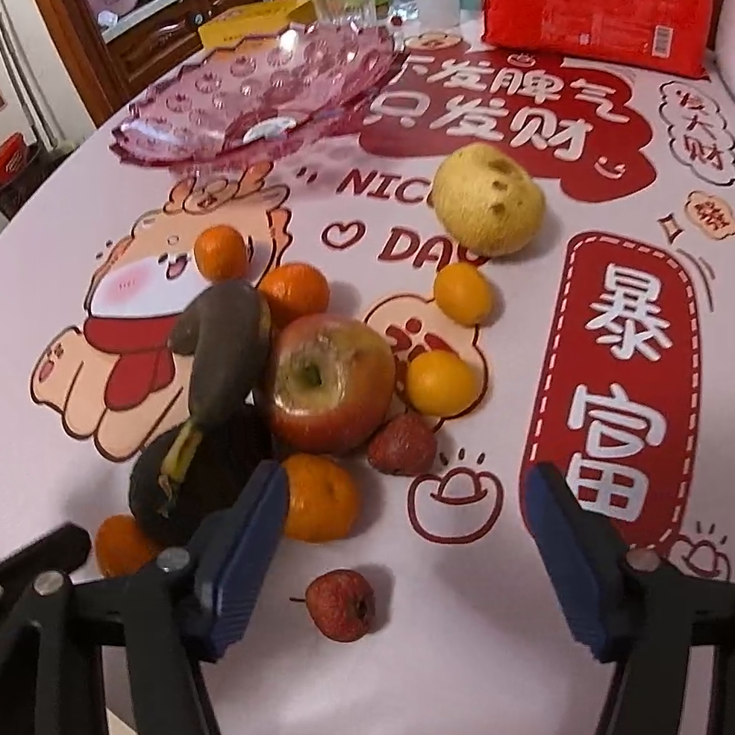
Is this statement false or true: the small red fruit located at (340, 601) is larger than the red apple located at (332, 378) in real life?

false

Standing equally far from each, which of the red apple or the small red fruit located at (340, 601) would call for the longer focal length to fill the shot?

the small red fruit

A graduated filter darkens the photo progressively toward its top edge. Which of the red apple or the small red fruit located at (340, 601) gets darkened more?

the red apple

